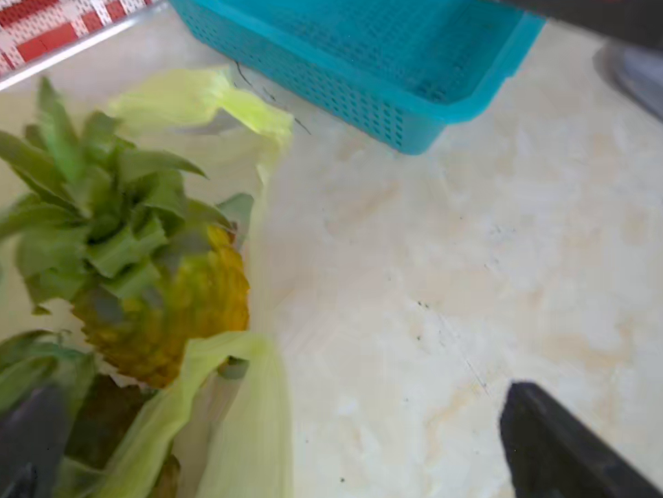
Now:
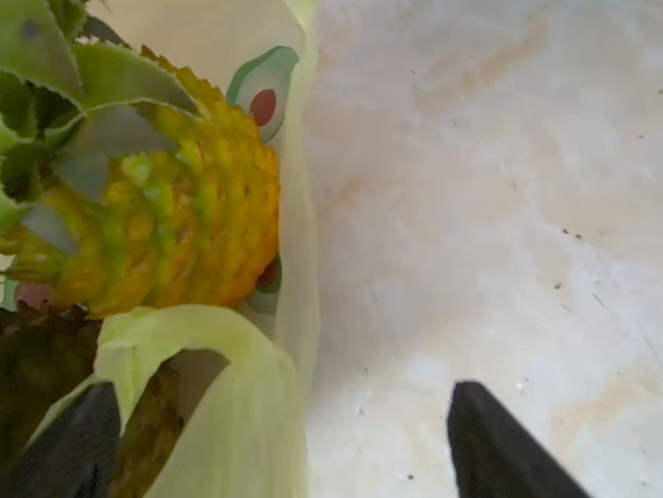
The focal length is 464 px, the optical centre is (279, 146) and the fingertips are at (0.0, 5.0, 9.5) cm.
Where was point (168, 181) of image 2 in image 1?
[202, 271]
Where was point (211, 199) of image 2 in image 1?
[220, 285]
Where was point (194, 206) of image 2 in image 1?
[213, 288]
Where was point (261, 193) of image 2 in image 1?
[241, 284]
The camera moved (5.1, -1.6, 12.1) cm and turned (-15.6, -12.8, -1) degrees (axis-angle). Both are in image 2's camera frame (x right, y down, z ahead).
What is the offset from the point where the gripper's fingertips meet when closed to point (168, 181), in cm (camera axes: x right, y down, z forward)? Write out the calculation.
Match in image 1: (202, 271)
Lens distortion: small
Without the rotation = (202, 271) rotated by (15.6, 12.8, 1) degrees = (307, 140)
Parallax in x = 307 - 168 = 139 px
Pixels from centre = 307 - 279 = 28 px
Depth = (focal length × move right - pixels from centre × move ahead) / parallax = (464 × 5.1 - 28 × 12.1) / 139 = (2366.4 - 338.8) / 139 = 2027.6 / 139 = 14.6 cm
Right of the camera = (x - centre x) × depth / focal length = (168 - 279) × 14.6 / 464 = -3.5 cm
Down from the camera = (y - centre y) × depth / focal length = (181 - 146) × 14.6 / 464 = 1.1 cm
From the fingertips = (right, down, depth) - fingertips = (-3.5, 1.1, 14.6) - (0.0, 5.0, 9.5) = (-3.5, -3.9, 5.1) cm
Would the fingertips close on that exact spot? no
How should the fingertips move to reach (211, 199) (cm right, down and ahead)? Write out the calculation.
Match in image 1: (220, 285)
Lens distortion: small
Without the rotation = (220, 285) rotated by (15.6, 12.8, 1) degrees = (324, 154)
Parallax in x = 324 - 211 = 113 px
Pixels from centre = 324 - 279 = 45 px
Depth = (focal length × move right - pixels from centre × move ahead) / parallax = (464 × 5.1 - 45 × 12.1) / 113 = (2366.4 - 544.5) / 113 = 1821.9 / 113 = 16.1 cm
Right of the camera ≈ -2.4 cm
Down from the camera ≈ 1.7 cm
From the fingertips = (right, down, depth) - fingertips = (-2.4, 1.7, 16.1) - (0.0, 5.0, 9.5) = (-2.4, -3.3, 6.6) cm
Would the fingertips close on that exact spot? no
